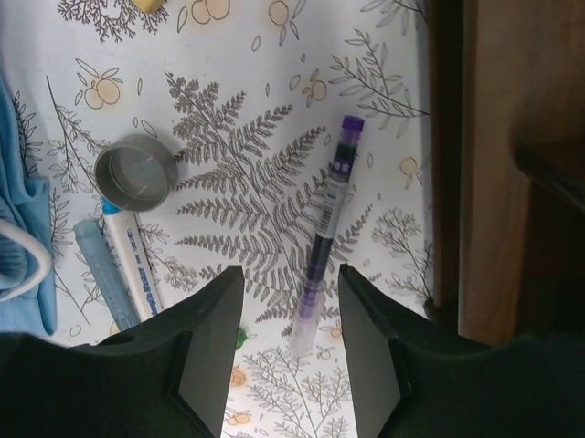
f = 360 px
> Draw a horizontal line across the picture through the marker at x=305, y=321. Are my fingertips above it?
Yes.
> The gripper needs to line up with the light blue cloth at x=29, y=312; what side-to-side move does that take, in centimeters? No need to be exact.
That's 14 cm to the left.
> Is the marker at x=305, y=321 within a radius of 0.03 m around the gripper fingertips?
No.
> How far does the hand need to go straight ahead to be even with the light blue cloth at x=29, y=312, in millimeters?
Estimated 7 mm.
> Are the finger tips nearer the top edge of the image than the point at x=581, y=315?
Yes.
